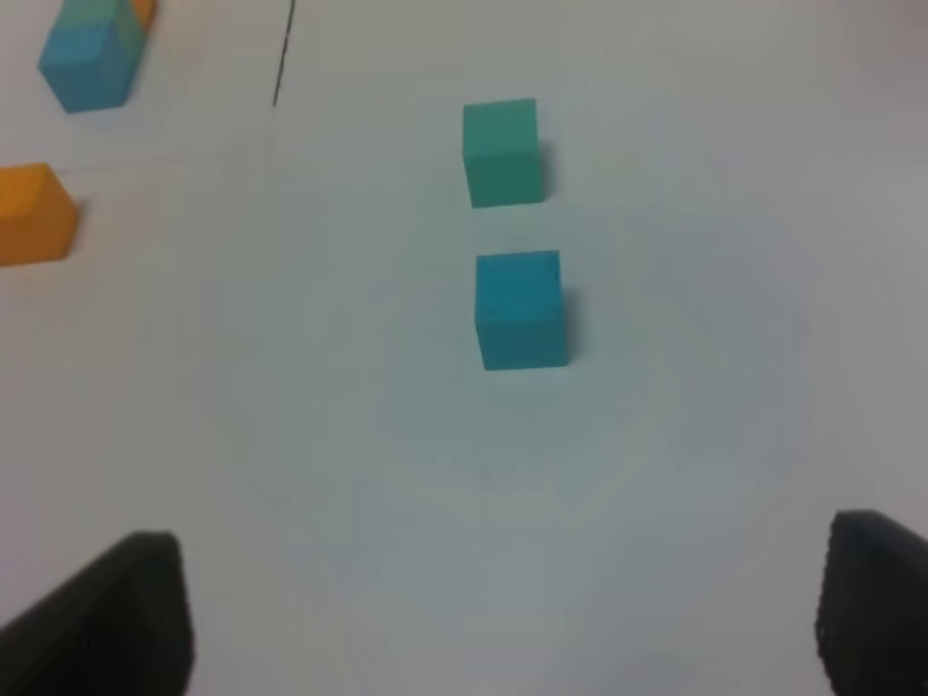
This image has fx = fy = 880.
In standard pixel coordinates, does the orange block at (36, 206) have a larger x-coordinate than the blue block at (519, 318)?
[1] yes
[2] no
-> 2
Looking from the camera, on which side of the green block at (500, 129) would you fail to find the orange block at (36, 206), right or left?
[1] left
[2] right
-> 2
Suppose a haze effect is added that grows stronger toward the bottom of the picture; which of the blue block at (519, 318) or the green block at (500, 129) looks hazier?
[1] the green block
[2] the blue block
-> 2
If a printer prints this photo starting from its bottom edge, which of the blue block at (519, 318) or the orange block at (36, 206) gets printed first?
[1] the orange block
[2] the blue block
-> 2
